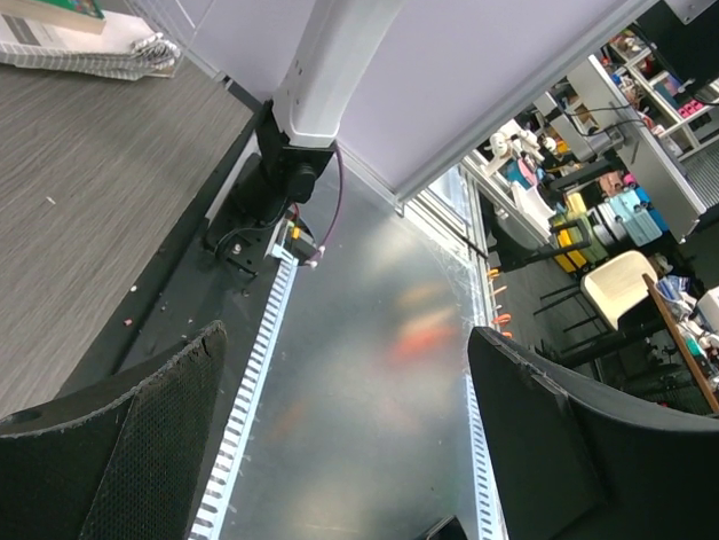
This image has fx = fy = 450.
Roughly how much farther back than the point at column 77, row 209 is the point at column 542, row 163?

37.8 in.

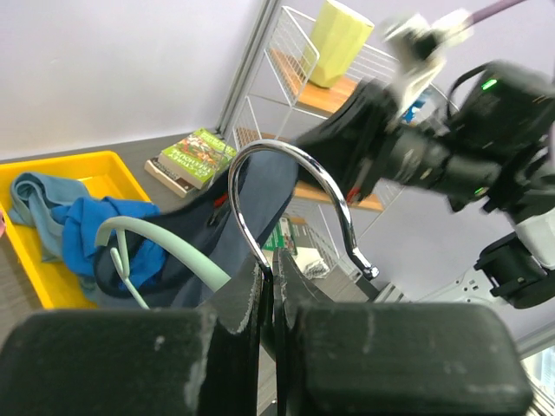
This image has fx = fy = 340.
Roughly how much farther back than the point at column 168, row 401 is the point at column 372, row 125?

9.7 in.

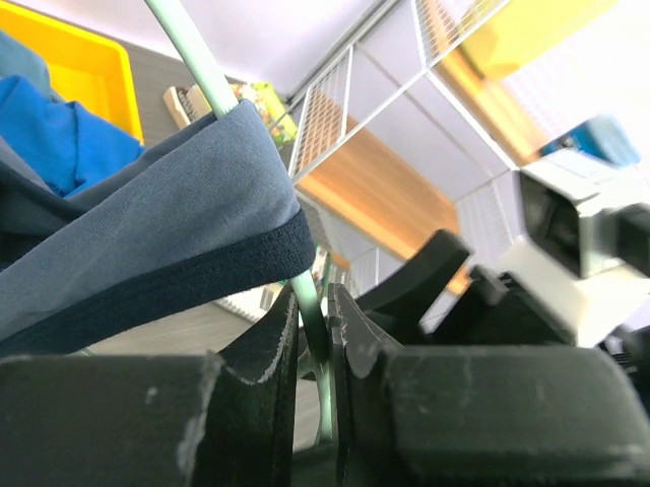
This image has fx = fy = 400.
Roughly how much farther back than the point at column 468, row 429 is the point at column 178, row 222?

3.3 in.

